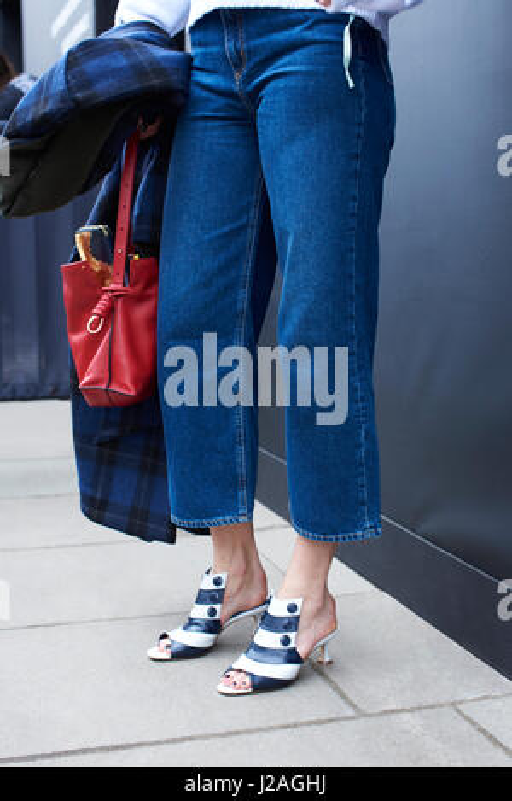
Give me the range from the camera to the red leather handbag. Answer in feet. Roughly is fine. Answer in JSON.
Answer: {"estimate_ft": 7}
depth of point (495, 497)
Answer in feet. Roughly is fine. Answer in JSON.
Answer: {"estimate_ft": 7}
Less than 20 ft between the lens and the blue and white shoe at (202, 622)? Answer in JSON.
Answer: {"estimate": true}
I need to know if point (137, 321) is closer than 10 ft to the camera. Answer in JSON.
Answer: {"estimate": true}
